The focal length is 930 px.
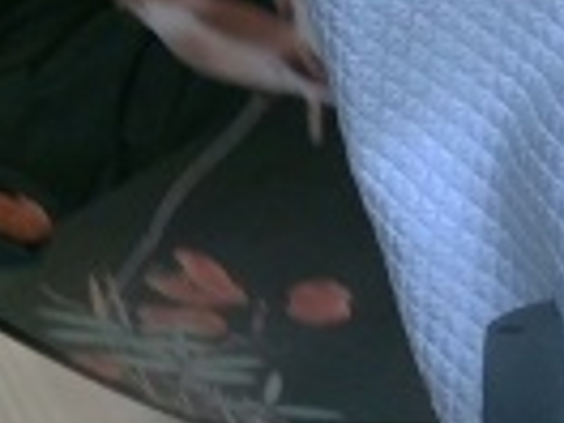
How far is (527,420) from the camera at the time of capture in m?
0.075

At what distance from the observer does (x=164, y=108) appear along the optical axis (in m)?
0.179

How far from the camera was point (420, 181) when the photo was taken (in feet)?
0.348

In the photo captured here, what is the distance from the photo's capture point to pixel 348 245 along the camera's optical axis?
0.202m

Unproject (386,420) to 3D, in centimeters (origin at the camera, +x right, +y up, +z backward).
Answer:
(3.1, -6.3, -27.9)

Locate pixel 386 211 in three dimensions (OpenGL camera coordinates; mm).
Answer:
(12, 0, -109)

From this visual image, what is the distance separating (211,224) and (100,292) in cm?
4.0

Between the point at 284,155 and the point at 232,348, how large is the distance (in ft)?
0.266

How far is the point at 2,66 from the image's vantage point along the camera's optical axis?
0.179 m

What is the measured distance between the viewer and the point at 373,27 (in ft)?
0.360

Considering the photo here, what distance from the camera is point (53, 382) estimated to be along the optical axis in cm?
32.9

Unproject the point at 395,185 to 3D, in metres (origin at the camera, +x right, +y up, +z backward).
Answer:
(0.013, 0.003, -0.108)

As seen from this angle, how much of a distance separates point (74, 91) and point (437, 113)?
3.57 inches

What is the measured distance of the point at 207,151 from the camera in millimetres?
184

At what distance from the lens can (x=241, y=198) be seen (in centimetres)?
19.4
